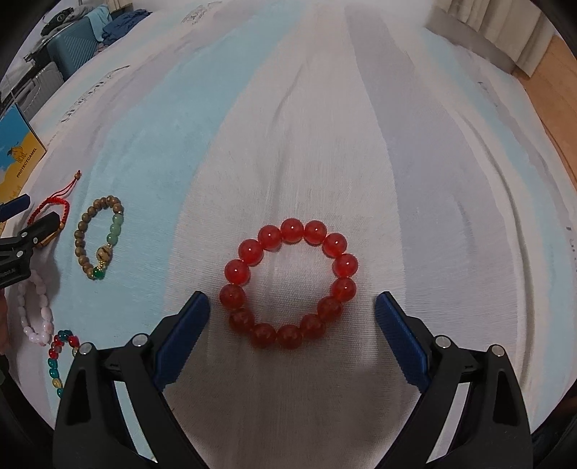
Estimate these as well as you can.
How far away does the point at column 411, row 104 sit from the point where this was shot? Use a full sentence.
In this image, the depth of the point at column 411, row 104 is roughly 22.7 centimetres.
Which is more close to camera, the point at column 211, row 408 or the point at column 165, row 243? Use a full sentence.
Comparing the point at column 211, row 408 and the point at column 165, row 243, the smaller distance from the camera belongs to the point at column 211, row 408.
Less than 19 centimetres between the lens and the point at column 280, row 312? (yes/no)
Yes
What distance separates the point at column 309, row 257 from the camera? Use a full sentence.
Looking through the camera, the point at column 309, row 257 is about 12.7 centimetres away.
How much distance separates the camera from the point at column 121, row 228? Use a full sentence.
The z-distance from the camera to the point at column 121, row 228 is 12.3 centimetres.
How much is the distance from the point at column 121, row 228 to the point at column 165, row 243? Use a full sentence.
Measured point to point, the point at column 121, row 228 and the point at column 165, row 243 are 4.4 centimetres apart.
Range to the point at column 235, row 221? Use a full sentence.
From where the picture was taken, the point at column 235, row 221 is about 13.2 centimetres away.
